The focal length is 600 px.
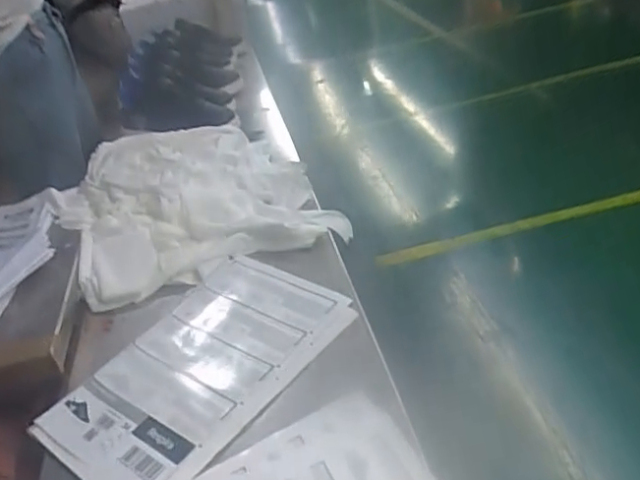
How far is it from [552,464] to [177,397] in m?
0.276

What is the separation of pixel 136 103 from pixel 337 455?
35.36 inches

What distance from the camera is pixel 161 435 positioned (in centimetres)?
43.9

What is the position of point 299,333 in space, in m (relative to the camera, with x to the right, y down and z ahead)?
(-0.017, 0.079, 0.506)

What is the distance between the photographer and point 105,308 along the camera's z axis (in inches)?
23.43

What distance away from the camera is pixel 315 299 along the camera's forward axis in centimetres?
53.6

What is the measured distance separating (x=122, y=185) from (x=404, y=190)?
0.575 meters

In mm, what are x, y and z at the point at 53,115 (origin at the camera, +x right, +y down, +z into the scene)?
(-558, -260, 1259)

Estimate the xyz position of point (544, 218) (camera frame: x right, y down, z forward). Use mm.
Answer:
(237, -22, 635)

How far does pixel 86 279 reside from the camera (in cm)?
61.3

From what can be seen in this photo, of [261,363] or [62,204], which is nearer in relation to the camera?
[261,363]

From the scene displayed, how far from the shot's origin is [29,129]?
1.300 meters

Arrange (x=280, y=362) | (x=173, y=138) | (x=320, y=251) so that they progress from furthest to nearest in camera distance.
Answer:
1. (x=173, y=138)
2. (x=320, y=251)
3. (x=280, y=362)

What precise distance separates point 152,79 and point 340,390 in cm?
79.0

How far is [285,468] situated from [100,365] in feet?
0.640

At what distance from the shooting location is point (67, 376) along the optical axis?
1.711 feet

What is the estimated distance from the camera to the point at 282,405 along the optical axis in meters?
0.444

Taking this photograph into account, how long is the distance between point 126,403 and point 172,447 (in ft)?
0.221

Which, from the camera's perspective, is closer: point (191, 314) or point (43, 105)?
point (191, 314)

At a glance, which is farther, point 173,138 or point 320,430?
point 173,138

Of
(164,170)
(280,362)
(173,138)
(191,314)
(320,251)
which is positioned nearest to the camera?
(280,362)

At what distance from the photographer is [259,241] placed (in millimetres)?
618

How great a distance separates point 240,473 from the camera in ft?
1.323
